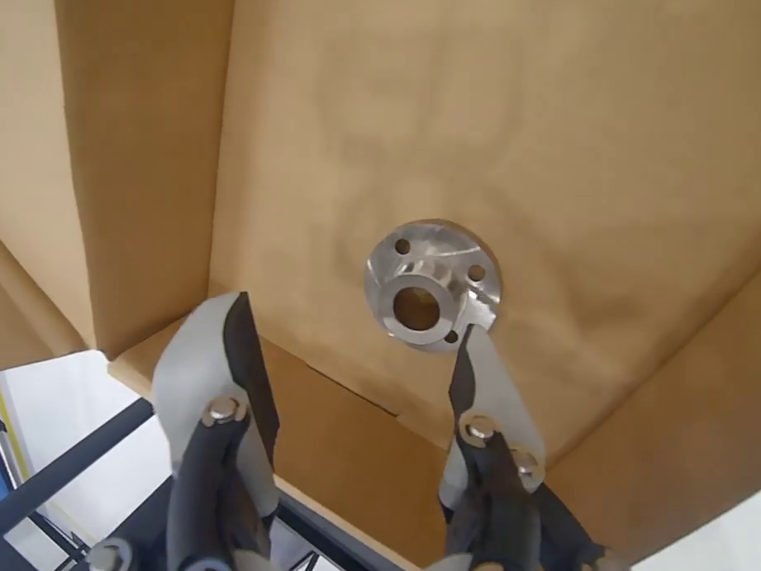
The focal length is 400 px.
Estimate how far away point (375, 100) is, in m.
0.135
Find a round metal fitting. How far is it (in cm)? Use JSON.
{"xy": [434, 283], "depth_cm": 15.3}
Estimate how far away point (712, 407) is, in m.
0.110
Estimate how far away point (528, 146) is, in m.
0.122
